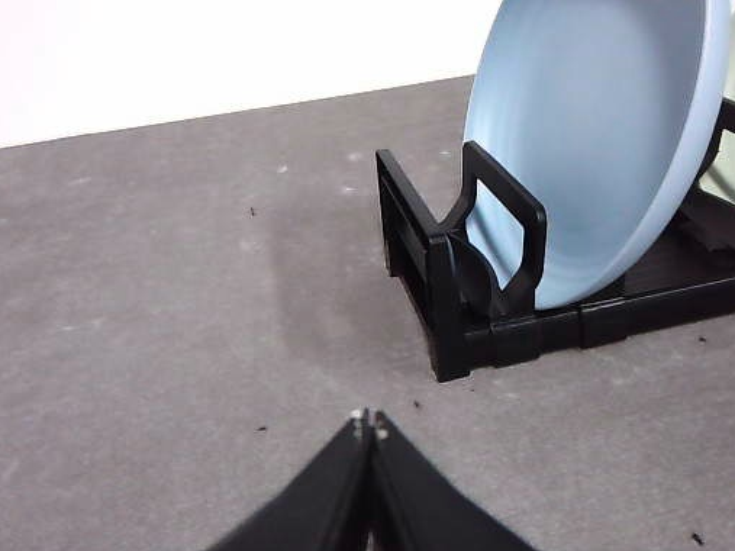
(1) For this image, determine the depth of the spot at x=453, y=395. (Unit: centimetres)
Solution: Roughly 30.5 cm
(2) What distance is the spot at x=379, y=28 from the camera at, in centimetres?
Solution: Roughly 71.5 cm
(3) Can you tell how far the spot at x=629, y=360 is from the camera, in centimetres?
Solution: Roughly 31.3 cm
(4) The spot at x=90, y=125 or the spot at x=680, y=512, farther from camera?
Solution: The spot at x=90, y=125
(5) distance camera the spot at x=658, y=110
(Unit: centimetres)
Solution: Roughly 28.5 cm
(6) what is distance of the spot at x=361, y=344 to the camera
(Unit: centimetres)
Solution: Roughly 34.6 cm
